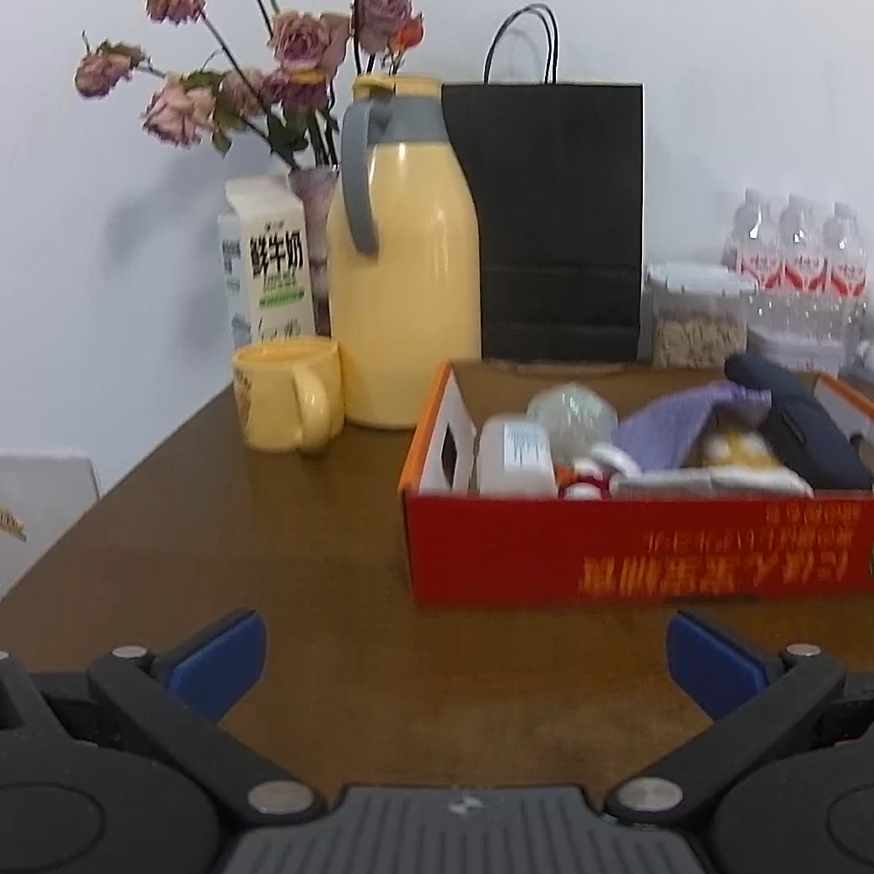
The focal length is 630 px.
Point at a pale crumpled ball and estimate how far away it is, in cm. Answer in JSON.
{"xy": [569, 414], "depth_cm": 41.7}
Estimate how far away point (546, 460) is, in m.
0.351
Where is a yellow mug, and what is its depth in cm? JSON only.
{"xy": [287, 406], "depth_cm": 50.3}
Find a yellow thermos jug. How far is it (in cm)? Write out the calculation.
Location: (405, 283)
Endpoints: (327, 253), (478, 249)
Apparent size = sqrt((478 - 327)^2 + (253 - 249)^2) = 151 px
Physical size ≈ 13.5 cm
Depth = focal length * physical size / apparent size = 630 * 13.5 / 151 = 56.3 cm
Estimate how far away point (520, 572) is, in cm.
31.4
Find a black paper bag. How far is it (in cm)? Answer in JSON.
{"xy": [557, 224], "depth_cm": 62.1}
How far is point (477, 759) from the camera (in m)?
0.238
